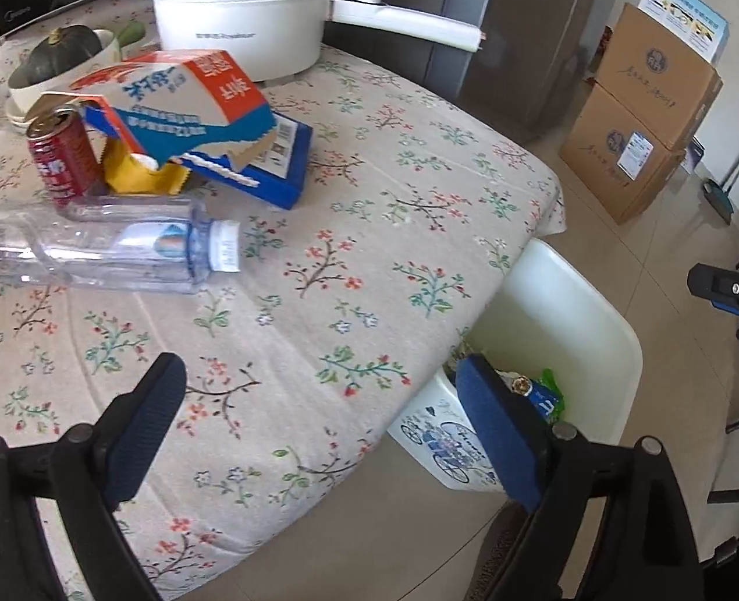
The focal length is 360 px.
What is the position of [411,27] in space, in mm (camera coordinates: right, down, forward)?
(66, -334, 349)

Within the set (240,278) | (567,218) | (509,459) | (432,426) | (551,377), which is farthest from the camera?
(567,218)

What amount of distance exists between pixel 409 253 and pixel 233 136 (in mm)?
149

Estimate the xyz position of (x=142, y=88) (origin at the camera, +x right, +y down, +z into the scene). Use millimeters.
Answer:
(-121, -114, 140)

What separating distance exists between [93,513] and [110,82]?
21.1 cm

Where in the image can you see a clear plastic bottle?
(102, 250)

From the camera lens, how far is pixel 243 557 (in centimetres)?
17.3

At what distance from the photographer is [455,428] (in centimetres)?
31.9

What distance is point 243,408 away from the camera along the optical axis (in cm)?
18.5

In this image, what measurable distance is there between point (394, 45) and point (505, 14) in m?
0.213

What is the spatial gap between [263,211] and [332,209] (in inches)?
2.10

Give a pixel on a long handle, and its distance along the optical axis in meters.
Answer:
(406, 23), 0.345 meters

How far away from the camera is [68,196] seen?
0.197 metres

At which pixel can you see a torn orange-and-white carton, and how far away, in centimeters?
(178, 103), 15.8 centimeters

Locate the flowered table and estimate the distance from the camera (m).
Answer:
(335,313), 0.226 m

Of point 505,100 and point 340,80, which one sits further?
point 505,100

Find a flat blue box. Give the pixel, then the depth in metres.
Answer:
(276,161), 0.242 metres

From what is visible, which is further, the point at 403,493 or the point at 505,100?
the point at 505,100

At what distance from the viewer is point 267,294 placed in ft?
0.732

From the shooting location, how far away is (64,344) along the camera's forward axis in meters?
0.171

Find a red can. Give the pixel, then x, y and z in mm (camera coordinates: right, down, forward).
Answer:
(61,161), at (-220, -96, 172)

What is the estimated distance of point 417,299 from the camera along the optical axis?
0.797 ft

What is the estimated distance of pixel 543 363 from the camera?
455mm
